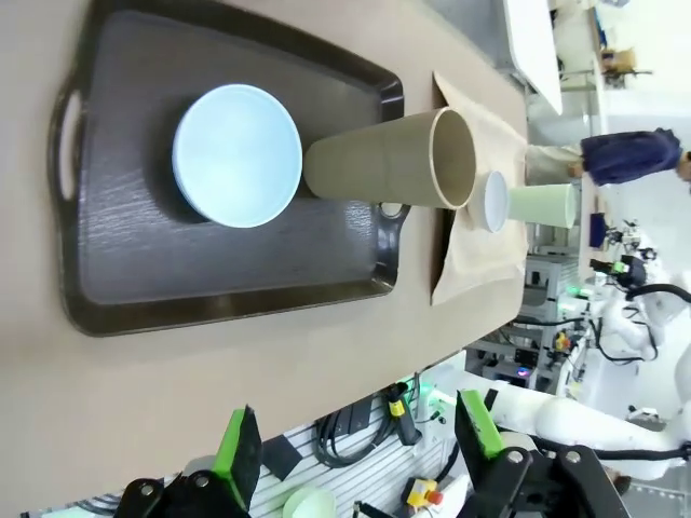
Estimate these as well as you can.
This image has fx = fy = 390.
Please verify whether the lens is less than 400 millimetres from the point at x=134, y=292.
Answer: Yes
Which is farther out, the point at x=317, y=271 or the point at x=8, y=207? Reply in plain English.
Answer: The point at x=317, y=271 sits farther back.
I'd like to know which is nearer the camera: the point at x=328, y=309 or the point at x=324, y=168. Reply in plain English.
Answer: Going with the point at x=324, y=168.
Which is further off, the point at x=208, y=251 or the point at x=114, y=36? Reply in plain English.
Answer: The point at x=208, y=251 is more distant.
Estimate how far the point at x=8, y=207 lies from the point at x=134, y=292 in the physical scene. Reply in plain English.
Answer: Approximately 131 millimetres.
